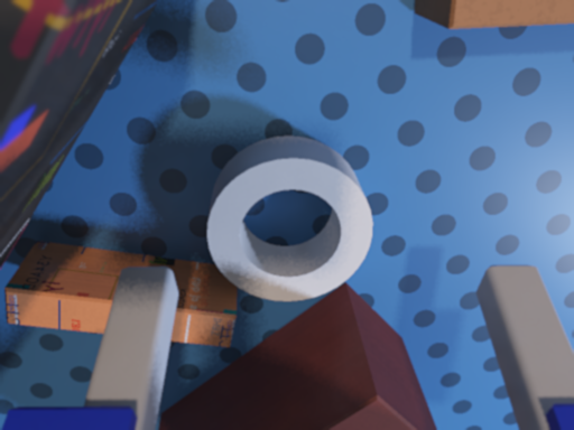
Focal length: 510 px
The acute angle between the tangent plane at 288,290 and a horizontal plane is 0 deg.
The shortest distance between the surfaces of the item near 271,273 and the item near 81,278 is 0.4 cm.
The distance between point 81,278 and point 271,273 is 6.1 cm.
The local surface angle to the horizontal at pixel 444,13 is 90 deg.
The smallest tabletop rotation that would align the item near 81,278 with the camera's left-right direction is 12 deg.
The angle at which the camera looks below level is 61 deg.
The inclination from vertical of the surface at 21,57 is 90 deg.
